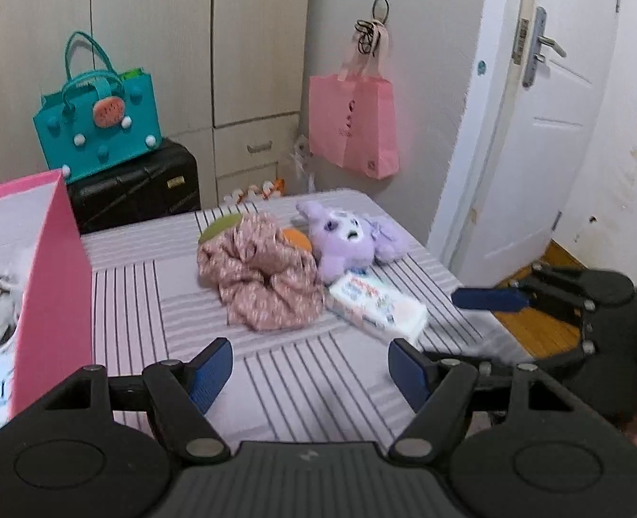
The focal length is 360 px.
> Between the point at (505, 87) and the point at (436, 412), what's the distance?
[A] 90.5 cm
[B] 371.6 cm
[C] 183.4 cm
[A] 90.5 cm
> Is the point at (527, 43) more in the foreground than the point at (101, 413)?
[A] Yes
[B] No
[B] No
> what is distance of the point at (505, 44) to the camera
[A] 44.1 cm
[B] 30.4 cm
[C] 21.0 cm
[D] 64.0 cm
[D] 64.0 cm
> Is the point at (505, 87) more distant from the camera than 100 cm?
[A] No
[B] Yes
[A] No
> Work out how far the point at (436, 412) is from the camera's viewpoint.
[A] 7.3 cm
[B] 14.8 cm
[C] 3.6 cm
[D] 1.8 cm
[A] 7.3 cm
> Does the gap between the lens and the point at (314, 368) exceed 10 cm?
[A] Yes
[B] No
[A] Yes
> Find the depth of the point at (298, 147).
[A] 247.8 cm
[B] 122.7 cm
[B] 122.7 cm
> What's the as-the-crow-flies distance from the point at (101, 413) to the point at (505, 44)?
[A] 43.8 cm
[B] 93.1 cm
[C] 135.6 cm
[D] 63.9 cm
[B] 93.1 cm
